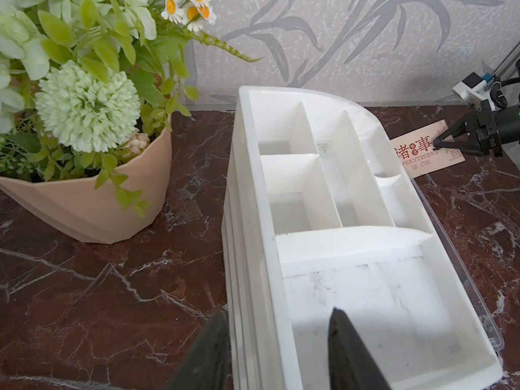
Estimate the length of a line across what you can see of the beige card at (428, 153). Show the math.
True span: about 8.4 cm
Opposite edges: (419, 129), (435, 170)
Span in the image = sqrt((435 - 419)^2 + (170 - 129)^2) = 44 px
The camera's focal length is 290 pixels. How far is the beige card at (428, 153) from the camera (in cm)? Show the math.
Depth = focal length * true span / span in the image = 290 * 8.4 / 44 = 55.4 cm
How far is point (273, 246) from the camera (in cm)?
17.9
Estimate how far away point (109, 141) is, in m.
0.22
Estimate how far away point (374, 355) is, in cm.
21.2
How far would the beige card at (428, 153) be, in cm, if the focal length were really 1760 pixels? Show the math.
Depth = focal length * true span / span in the image = 1760 * 8.4 / 44 = 336.0 cm
